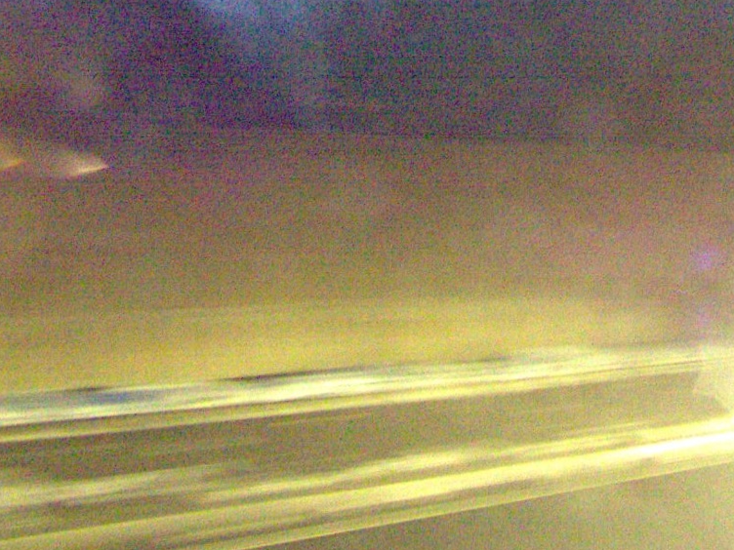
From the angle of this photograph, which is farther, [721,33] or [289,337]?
[721,33]

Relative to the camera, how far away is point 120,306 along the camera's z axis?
6604 millimetres

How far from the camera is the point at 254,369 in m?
7.02

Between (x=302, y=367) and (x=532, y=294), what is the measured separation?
211 cm

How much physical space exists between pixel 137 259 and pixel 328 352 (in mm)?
1558

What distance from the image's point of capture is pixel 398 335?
24.7 ft

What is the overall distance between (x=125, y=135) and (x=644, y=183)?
454 centimetres

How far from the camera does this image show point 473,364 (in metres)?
7.41

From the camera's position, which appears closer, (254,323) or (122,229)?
(122,229)

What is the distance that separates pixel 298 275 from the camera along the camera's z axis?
7.10 metres

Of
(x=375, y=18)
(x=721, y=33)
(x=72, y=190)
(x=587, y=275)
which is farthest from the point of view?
(x=375, y=18)

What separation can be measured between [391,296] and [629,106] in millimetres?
3318

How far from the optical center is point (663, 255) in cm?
868

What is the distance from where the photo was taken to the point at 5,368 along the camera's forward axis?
6.29 metres

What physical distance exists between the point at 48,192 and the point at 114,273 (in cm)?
66

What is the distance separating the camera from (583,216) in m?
8.18

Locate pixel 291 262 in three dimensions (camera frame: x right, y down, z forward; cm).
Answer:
(-54, -9, 705)

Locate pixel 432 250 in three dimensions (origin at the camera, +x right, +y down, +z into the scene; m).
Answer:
(0.53, -0.19, 7.57)

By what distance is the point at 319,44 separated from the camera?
2054 centimetres

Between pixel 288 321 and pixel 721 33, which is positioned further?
pixel 721 33

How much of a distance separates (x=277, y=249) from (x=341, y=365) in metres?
0.95

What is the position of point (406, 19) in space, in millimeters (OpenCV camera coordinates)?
(869, -5376, 20771)

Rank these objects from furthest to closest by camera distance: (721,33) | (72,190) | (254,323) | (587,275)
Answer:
(721,33), (587,275), (254,323), (72,190)
